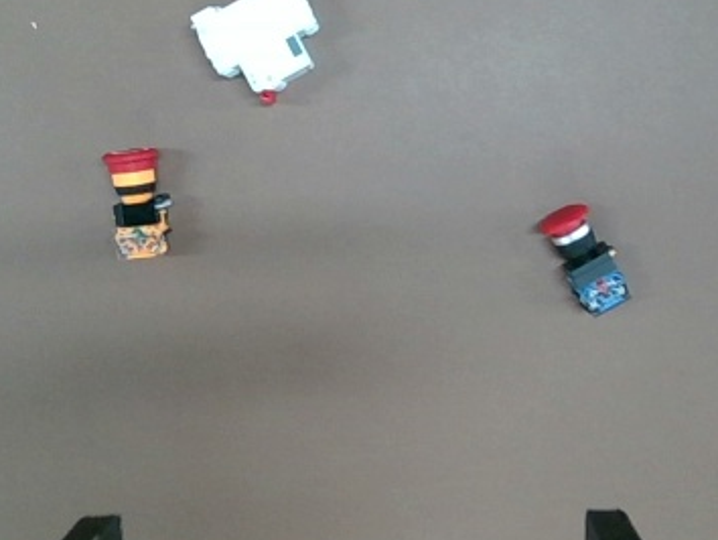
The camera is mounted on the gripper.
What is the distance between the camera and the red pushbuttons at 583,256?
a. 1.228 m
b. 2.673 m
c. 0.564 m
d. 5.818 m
c.
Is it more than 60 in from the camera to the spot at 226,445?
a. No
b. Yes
a.
